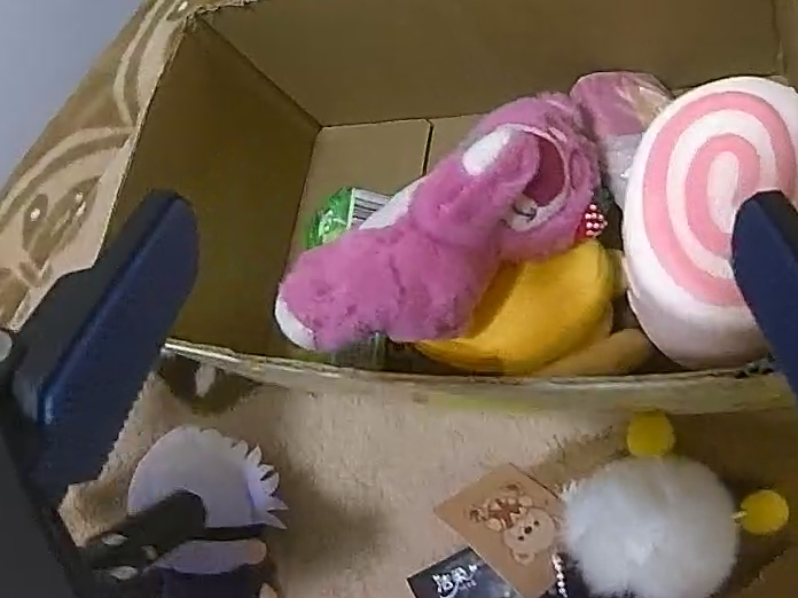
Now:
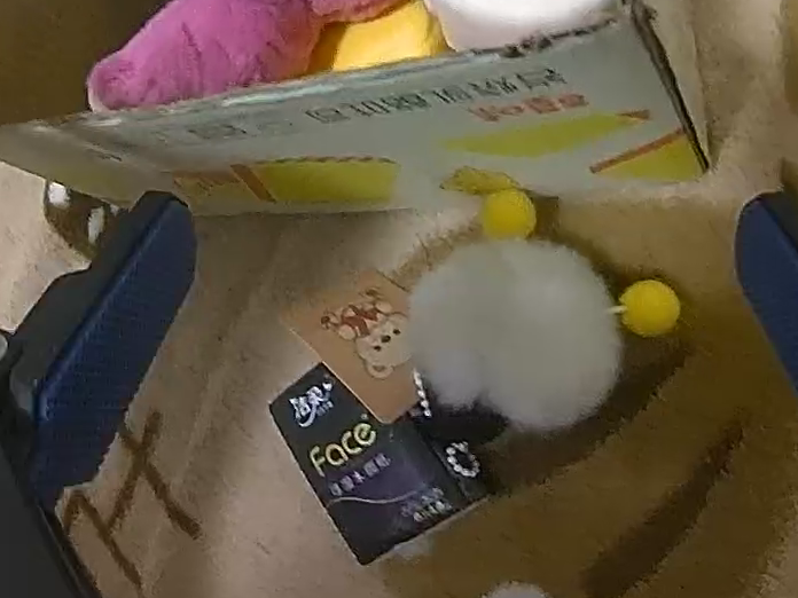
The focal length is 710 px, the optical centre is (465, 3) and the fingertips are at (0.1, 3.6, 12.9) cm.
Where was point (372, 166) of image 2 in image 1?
[550, 401]
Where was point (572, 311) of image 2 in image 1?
[708, 522]
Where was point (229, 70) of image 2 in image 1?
[428, 307]
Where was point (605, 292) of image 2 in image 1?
[730, 501]
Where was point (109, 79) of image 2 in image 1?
[305, 298]
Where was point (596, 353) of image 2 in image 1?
[721, 552]
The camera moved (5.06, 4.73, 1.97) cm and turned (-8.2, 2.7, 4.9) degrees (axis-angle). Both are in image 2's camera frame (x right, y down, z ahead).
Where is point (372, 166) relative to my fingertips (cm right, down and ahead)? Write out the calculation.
Same point in image 1: (550, 401)
Lens distortion: too large to triangulate
Depth by eye ≈ 18.8 cm
Right of the camera = (x - centre x) * depth / focal length = (372 - 465) * 18.8 / 710 = -2.5 cm
Down from the camera = (y - centre y) * depth / focal length = (166 - 3) * 18.8 / 710 = 4.3 cm
Offset = (right, down, depth) - fingertips = (-2.5, 4.3, 18.8) - (0.1, 3.6, 12.9) = (-2.6, 0.7, 5.9) cm
Between the fingers? no
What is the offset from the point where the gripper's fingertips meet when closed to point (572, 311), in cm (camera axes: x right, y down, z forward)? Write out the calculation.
Same point in image 1: (708, 522)
Lens distortion: too large to triangulate
Depth by eye ≈ 16.4 cm
Right of the camera ≈ 2.7 cm
Down from the camera ≈ 7.7 cm
Offset = (right, down, depth) - fingertips = (2.7, 7.7, 16.4) - (0.1, 3.6, 12.9) = (2.6, 4.1, 3.5) cm
Between the fingers? no
